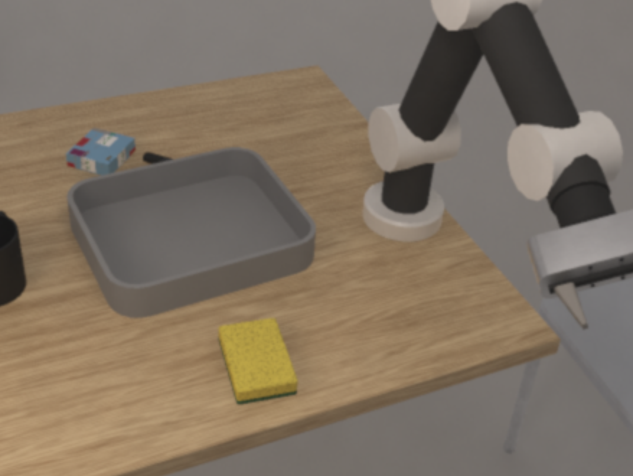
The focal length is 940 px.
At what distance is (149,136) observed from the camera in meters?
1.583

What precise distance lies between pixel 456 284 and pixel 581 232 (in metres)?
0.315

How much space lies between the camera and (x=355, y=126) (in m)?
1.649

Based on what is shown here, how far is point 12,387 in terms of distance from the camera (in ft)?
3.734

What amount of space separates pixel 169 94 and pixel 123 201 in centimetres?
33.2

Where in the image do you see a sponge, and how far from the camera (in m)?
(257, 361), 1.160 m

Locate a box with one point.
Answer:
[101,152]

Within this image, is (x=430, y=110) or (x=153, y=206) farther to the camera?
(x=153, y=206)

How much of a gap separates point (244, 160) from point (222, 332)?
1.231 feet

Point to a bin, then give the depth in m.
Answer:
(189, 230), 1.388 m

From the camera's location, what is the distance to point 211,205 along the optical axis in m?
1.438

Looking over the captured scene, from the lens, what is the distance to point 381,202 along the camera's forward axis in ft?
4.647

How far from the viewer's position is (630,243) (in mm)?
1017

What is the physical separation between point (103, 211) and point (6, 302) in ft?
0.735

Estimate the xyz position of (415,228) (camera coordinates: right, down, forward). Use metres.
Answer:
(0.146, -0.014, 1.383)

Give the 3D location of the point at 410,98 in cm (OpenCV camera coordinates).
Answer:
(12.6, -18.7, 126.4)

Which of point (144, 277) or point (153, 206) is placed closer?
point (144, 277)

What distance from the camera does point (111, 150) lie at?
1498 mm

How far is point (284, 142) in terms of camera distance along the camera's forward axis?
159.5cm
